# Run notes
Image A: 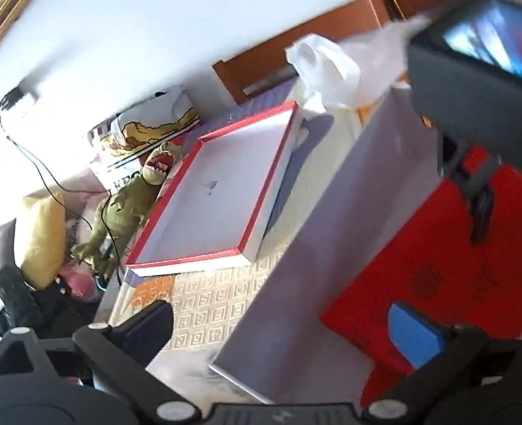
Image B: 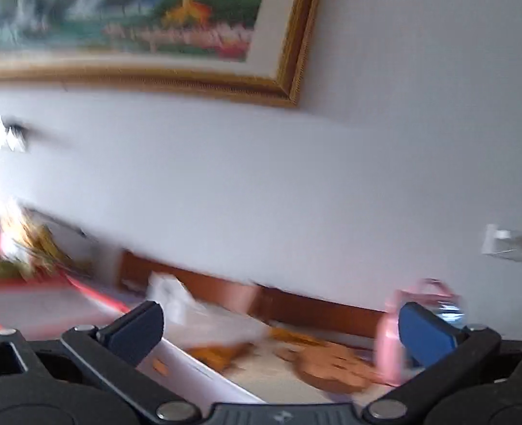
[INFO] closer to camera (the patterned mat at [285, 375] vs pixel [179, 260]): patterned mat at [285, 375]
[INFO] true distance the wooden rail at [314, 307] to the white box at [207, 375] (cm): 54.9
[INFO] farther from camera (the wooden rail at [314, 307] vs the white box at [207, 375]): wooden rail
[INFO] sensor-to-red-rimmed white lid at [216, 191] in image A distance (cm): 56.2
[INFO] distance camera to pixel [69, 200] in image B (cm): 103.4
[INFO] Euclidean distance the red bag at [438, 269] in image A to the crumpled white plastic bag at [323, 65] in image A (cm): 40.1
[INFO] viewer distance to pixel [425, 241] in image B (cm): 89.1
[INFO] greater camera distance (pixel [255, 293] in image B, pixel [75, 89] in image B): pixel [75, 89] in image B
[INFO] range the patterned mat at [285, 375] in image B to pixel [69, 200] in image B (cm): 84.8
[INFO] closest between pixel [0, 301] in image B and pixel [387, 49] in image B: pixel [0, 301] in image B
